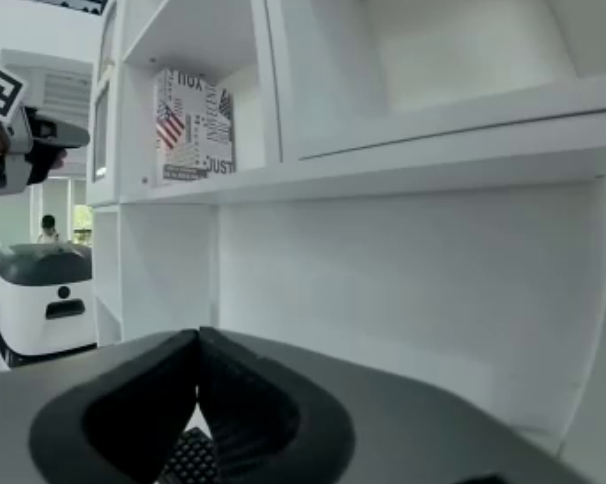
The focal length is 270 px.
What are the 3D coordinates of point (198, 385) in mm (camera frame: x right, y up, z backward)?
(-39, -62, -102)

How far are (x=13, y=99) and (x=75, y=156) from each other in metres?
4.89

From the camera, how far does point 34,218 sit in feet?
12.13

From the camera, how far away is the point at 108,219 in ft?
1.96

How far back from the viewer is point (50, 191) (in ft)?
13.07

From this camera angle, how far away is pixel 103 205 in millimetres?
488

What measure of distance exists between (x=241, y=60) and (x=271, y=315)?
1.793 ft

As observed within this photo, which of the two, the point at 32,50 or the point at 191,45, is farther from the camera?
the point at 32,50

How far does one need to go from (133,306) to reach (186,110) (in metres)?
0.41

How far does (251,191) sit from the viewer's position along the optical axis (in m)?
0.27

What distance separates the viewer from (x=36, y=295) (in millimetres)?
646

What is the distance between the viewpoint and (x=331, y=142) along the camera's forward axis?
0.565 ft

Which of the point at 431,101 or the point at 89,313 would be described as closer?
the point at 431,101

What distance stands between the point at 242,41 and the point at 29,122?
1.359 ft

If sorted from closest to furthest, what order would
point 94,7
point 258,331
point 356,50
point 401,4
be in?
point 356,50 < point 401,4 < point 258,331 < point 94,7

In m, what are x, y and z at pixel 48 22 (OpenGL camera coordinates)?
(-1.552, 1.478, -0.835)

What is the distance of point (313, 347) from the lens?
488mm

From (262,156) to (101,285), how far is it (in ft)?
1.86

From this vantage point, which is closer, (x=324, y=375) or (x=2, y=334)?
(x=324, y=375)

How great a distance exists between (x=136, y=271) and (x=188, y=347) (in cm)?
46.0

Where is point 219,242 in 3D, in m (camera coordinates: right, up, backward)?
(-0.196, -0.005, -0.626)

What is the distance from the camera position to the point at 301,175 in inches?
7.44

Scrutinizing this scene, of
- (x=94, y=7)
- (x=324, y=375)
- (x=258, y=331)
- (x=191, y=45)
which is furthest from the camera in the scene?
(x=94, y=7)
